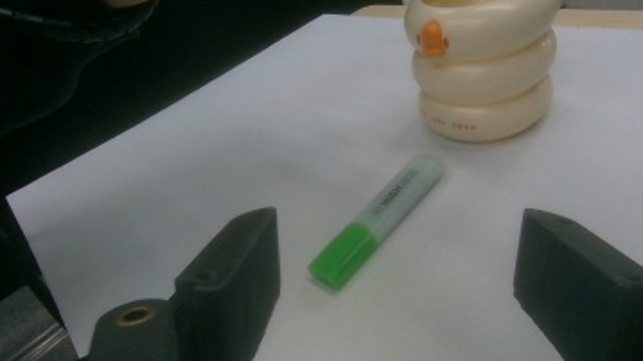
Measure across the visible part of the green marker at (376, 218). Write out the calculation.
Physical size ≈ 2.2 cm
Opposite edges: (365, 208), (391, 231)
Apparent size = √((391 − 365)² + (231 − 208)²) = 35 px
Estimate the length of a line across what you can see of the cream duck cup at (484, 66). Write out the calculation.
Physical size ≈ 9.1 cm
Opposite edges: (413, 66), (548, 66)
Apparent size = 548 − 413 = 135 px
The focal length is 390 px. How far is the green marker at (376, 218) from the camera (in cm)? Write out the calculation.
Depth = focal length × physical size / apparent size = 390 × 2.2 / 35 = 24.5 cm
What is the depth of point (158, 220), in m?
0.327
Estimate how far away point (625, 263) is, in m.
0.074
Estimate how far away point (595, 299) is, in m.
0.074
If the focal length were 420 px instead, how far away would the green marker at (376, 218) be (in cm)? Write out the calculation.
Depth = focal length × physical size / apparent size = 420 × 2.2 / 35 = 26.4 cm
